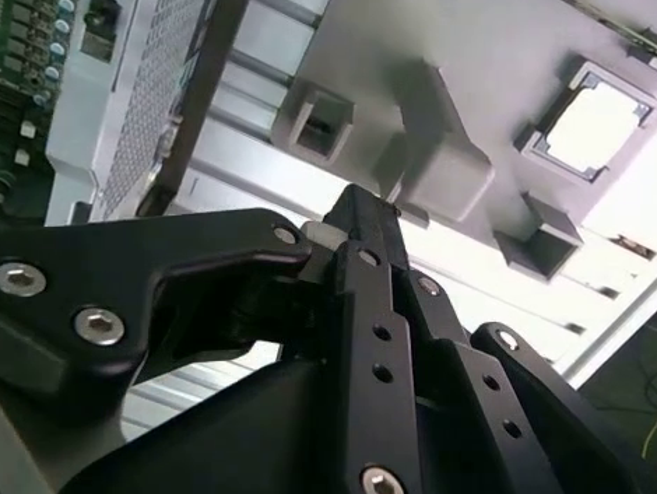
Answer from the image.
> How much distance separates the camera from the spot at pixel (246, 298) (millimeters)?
105
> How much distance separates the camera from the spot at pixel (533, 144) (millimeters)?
342
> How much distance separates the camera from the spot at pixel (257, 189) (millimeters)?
386
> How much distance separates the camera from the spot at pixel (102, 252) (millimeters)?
83
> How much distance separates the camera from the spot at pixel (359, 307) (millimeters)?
98
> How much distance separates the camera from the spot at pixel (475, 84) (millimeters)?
336
